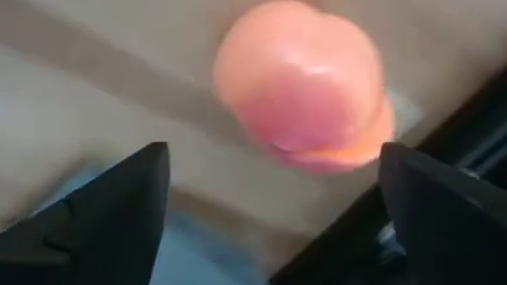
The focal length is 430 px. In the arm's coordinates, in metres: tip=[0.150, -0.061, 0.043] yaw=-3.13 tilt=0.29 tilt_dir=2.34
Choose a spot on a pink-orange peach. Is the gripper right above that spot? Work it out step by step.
Pink-orange peach: pixel (298, 89)
Going straight down, the gripper lands at: (259, 93)
Error right in the picture ≈ 0.011 m
Error up in the picture ≈ 0.003 m
Picture right, in the arm's axes = (cos(yaw), sin(yaw)) = (cos(-3.13), sin(-3.13)) = (-1.000, -0.012)
Picture up, in the arm's axes = (-sin(yaw), cos(yaw)) = (0.012, -1.000)
Move = error right · picture right + error up · picture up = 0.011 · (-1.000, -0.012) + 0.003 · (0.012, -1.000) = (-0.011, -0.003) m
Goal = tip + move = (0.150, -0.061) + (-0.011, -0.003) = (0.139, -0.064) m
Length of the move = √((-0.011)² + (-0.003)²) = 0.011 m
Lined up (within 0.02 m)? 0.011 < 0.02, so yes
